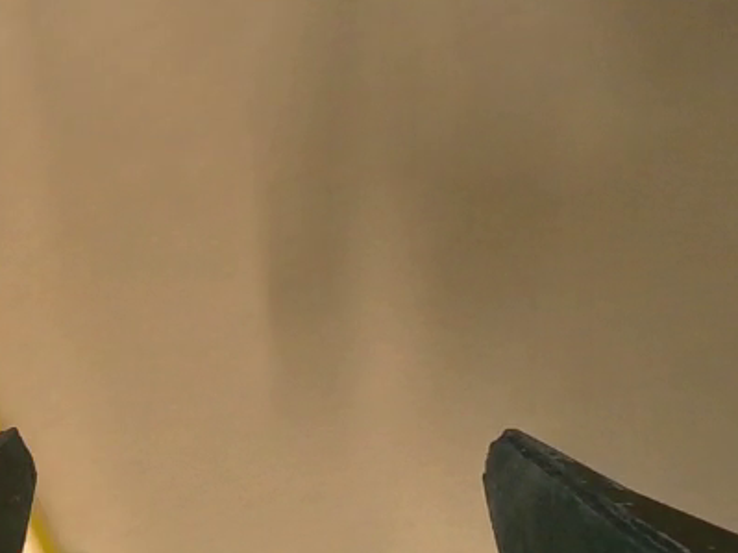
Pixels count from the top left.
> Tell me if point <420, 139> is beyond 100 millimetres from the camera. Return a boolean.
True
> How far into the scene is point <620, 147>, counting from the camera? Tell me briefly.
219 millimetres or so.
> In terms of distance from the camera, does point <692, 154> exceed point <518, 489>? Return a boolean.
True
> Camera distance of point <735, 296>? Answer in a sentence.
It's about 213 millimetres away.
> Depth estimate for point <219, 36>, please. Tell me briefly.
255 millimetres.
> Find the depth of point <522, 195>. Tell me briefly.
Somewhere near 229 millimetres.
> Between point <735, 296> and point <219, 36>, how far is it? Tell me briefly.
Approximately 165 millimetres.
